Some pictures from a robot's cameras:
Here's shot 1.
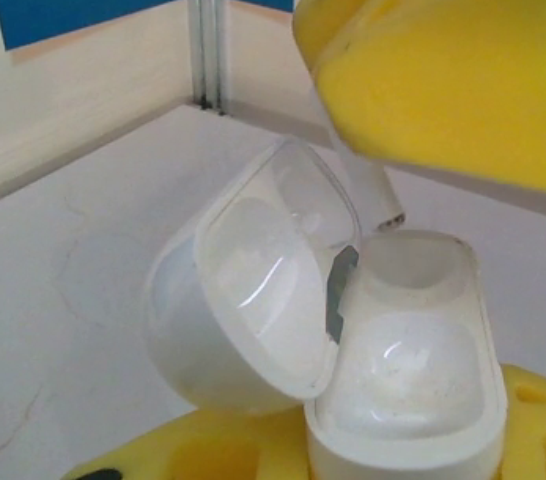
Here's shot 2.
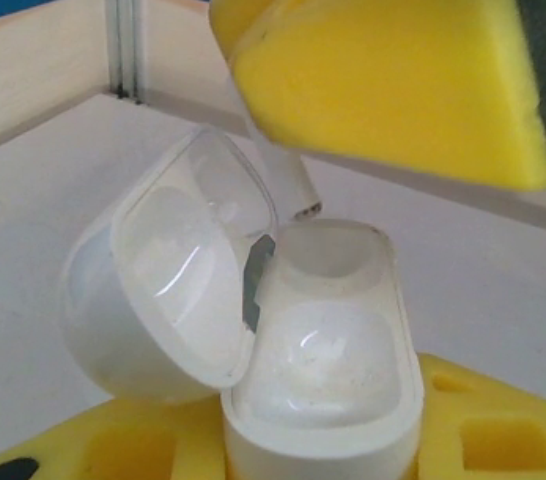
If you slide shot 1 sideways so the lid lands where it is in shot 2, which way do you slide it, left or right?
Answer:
left
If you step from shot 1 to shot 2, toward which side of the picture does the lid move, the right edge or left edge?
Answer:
left edge
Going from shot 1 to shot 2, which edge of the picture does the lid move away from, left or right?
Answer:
right
